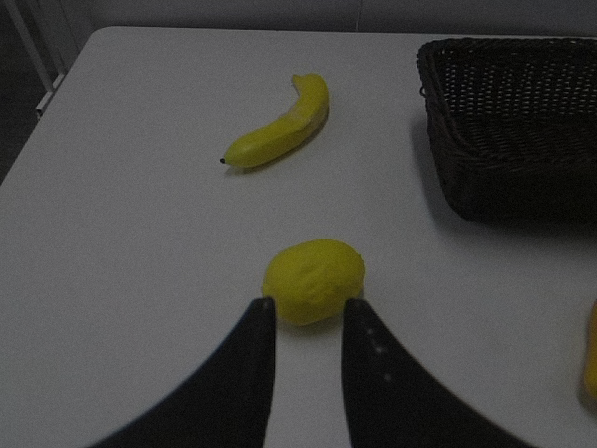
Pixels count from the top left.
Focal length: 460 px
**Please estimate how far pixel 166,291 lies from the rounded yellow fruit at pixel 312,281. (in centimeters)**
13.8

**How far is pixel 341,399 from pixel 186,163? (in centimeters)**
29.5

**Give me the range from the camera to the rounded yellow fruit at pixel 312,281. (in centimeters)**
34.2

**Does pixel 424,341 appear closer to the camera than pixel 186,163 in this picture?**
yes

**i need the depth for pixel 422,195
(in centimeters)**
47.4

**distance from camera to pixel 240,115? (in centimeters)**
55.9

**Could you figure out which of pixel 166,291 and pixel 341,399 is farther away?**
pixel 166,291

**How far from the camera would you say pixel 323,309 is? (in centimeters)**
34.8

